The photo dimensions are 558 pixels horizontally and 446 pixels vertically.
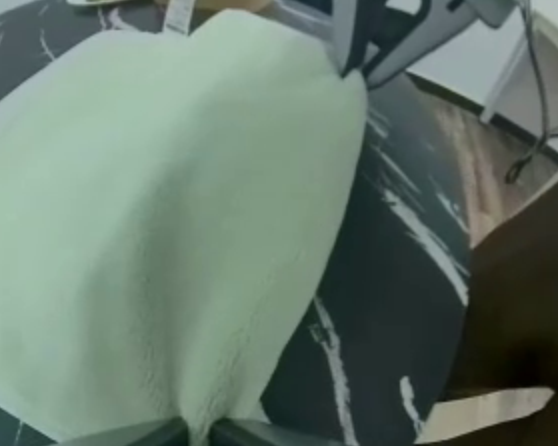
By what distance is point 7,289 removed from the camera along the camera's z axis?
0.107 m

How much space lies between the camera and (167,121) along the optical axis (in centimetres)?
17.8

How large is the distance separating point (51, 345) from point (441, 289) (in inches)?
8.11

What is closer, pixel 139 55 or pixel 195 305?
pixel 195 305

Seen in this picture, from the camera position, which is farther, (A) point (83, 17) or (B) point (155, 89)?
(A) point (83, 17)

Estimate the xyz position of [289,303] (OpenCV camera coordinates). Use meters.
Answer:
(0.005, 0.036, 0.134)

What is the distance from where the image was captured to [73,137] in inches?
6.61

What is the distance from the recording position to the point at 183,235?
0.452ft

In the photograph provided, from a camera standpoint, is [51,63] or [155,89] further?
[51,63]

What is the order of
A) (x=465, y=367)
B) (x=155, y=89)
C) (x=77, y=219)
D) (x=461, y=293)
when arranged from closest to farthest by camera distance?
(x=77, y=219)
(x=461, y=293)
(x=155, y=89)
(x=465, y=367)

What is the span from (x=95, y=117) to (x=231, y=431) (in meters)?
0.209

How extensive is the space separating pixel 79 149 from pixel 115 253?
0.087 m

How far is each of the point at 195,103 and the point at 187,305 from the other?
5.22 inches

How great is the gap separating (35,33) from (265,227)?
0.428m

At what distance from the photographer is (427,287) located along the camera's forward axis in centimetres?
16.8

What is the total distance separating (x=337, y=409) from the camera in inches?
4.73

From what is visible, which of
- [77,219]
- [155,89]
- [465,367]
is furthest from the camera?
[465,367]

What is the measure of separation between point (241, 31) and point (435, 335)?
0.878 ft

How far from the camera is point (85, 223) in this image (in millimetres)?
131

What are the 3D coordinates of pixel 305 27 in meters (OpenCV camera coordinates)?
(0.041, -0.238, 0.356)

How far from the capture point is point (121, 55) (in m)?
0.235

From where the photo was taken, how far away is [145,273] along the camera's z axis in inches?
4.85

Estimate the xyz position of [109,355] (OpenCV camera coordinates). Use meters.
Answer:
(-0.069, 0.055, 0.103)
